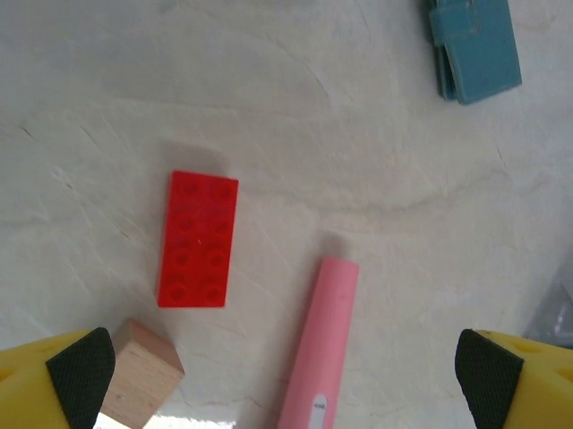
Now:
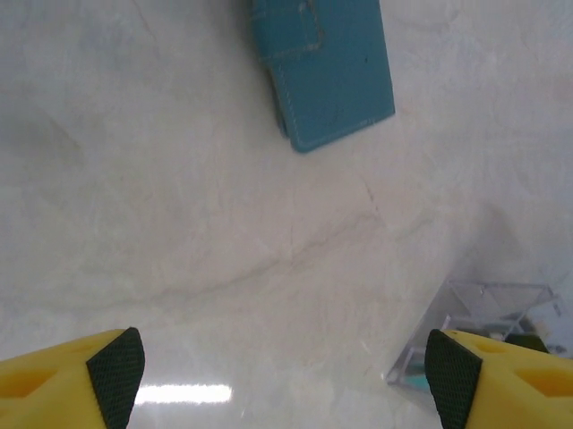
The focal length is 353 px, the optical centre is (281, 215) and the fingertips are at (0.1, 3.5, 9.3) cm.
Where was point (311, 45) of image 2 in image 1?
[472, 29]
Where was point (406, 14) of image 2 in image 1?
[520, 16]
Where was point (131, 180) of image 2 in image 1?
[354, 121]
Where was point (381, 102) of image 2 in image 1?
[513, 73]
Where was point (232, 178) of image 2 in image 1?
[410, 128]
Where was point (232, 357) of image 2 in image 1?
[409, 270]
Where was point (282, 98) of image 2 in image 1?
[454, 64]
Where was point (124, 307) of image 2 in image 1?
[345, 212]
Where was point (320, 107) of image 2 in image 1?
[476, 72]
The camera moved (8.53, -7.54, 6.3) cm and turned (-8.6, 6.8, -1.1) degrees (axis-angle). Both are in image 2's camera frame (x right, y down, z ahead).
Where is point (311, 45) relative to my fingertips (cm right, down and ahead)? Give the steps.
In image 1: (472, 29)
Lens distortion: small
With the camera's turn undone = (472, 29) rotated by (8.6, -6.8, 1.1) degrees = (440, -28)
Parallax in x = 440 − 311 = 129 px
Pixels from centre = 440 − 281 = 159 px
Depth = (focal length × move right − pixels from centre × move ahead) ÷ parallax = (353 × 8.53 − 159 × 6.3) ÷ 129 = (3011.09 − 1001.7) ÷ 129 = 2009.39 ÷ 129 = 15.6 cm
Right of the camera = (x − centre x) × depth ÷ focal length = (311 − 281) × 15.6 ÷ 353 = 1.3 cm
Down from the camera = (y − centre y) × depth ÷ focal length = (45 − 215) × 15.6 ÷ 353 = -7.5 cm
From the fingertips = (right, down, depth) − fingertips = (1.3, -7.5, 15.6) − (0.1, 3.5, 9.3) = (1.2, -11.0, 6.3) cm
Between the fingers? no
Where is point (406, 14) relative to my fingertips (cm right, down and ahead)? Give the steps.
In image 1: (520, 16)
Lens distortion: small
With the camera's turn undone = (520, 16) rotated by (8.6, -6.8, 1.1) degrees = (487, -38)
Parallax in x = 487 − 406 = 81 px
Pixels from centre = 487 − 281 = 206 px
Depth = (focal length × move right − pixels from centre × move ahead) ÷ parallax = (353 × 8.53 − 206 × 6.3) ÷ 81 = (3011.09 − 1297.8) ÷ 81 = 1713.29 ÷ 81 = 21.2 cm
Right of the camera ≈ 7.6 cm
Down from the camera ≈ -12.3 cm
From the fingertips = (right, down, depth) − fingertips = (7.6, -12.3, 21.2) − (0.1, 3.5, 9.3) = (7.5, -15.8, 11.9) cm
Between the fingers? no
